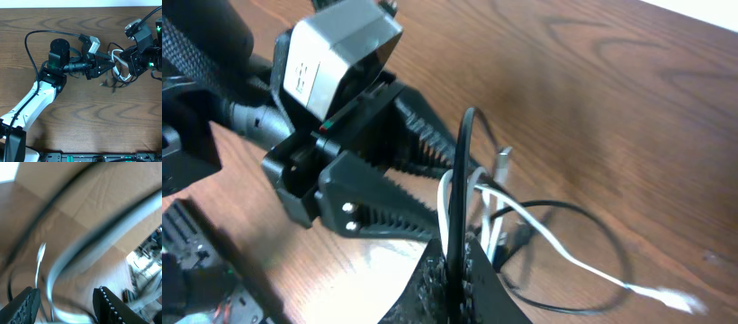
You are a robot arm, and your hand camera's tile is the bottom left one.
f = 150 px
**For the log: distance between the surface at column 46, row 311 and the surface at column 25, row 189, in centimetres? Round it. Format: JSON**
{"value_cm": 70}

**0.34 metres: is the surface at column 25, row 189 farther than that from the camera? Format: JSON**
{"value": true}

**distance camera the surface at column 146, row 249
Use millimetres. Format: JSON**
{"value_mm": 3103}

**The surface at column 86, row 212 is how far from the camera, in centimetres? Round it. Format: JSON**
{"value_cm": 85}

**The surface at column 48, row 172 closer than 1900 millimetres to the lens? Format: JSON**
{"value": true}

